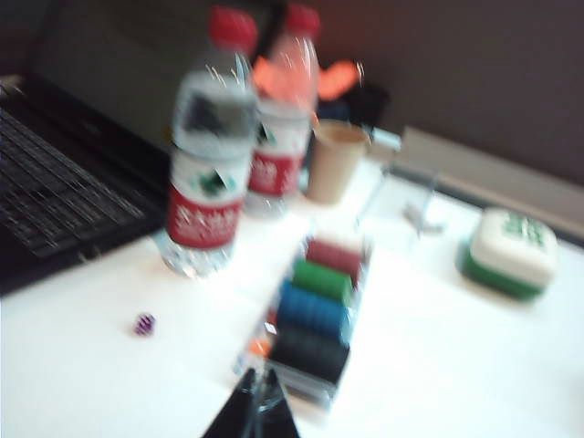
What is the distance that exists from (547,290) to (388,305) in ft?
0.695

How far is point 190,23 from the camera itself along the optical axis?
17.69 inches

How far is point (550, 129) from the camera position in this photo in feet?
2.114

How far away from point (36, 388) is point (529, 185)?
68.8cm

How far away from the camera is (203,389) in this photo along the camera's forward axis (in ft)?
0.964

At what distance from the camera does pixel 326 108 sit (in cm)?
59.8

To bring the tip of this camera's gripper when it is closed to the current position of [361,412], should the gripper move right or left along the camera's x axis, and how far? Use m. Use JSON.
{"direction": "right", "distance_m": 0.054}

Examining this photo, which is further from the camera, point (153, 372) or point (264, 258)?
point (264, 258)

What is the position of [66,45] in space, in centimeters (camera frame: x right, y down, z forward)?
(-30.4, -22.8, 54.1)

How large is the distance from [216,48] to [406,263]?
30.8cm

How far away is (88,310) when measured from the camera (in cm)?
33.0

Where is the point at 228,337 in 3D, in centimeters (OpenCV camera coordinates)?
(-5.8, 9.5, 33.8)

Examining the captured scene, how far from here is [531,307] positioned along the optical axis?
0.447 metres

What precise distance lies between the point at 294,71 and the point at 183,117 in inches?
5.63

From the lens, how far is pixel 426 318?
15.82 inches

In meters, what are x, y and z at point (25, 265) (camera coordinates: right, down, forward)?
(-0.217, 0.036, 0.329)

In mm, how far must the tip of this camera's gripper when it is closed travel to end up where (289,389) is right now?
228

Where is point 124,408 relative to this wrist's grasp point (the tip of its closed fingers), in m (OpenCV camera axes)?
(-0.105, 0.085, 0.176)

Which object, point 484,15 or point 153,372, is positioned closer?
point 153,372

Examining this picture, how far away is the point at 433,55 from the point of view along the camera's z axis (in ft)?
2.220

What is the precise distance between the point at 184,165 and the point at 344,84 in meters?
0.412

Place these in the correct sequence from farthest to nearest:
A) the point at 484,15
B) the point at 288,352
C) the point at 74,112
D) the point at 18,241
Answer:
the point at 484,15
the point at 74,112
the point at 18,241
the point at 288,352

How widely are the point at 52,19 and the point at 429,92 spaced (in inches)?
22.60

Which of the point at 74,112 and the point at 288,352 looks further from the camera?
the point at 74,112

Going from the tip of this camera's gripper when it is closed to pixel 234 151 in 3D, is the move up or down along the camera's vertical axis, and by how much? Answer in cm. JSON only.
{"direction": "up", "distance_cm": 9.0}

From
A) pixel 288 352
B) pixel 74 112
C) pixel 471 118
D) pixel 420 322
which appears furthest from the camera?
pixel 471 118

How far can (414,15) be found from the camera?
0.666m
